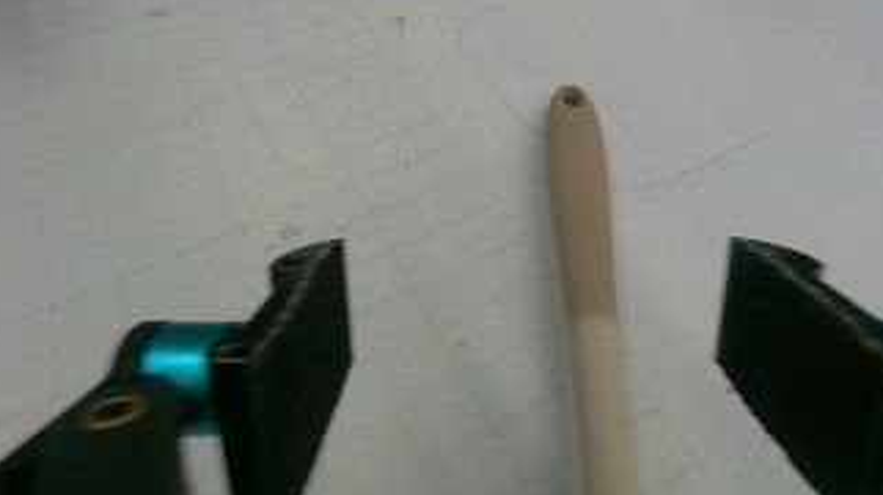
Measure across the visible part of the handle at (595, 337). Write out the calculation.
Physical size ≈ 1.5 cm
Edge pixels: (573, 339), (620, 335)
Size in the image = √((620 - 573)² + (339 - 335)²) = 47 px
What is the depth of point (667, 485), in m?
0.171
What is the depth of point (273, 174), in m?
0.250
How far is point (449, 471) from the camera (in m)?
0.176
